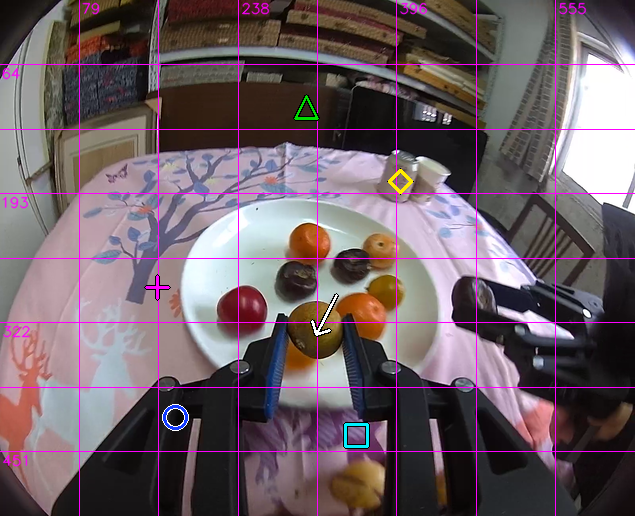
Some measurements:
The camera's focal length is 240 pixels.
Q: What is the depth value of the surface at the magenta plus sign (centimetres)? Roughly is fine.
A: 22 cm
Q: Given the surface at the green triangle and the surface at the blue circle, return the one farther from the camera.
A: The surface at the green triangle
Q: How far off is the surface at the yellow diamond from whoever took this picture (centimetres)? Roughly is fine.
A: 42 cm
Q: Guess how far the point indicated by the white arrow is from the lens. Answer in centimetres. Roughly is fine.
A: 11 cm
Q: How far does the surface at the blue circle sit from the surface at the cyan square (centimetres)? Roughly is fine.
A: 15 cm
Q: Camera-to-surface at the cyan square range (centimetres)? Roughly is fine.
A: 15 cm
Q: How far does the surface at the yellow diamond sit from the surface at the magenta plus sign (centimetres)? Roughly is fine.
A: 42 cm
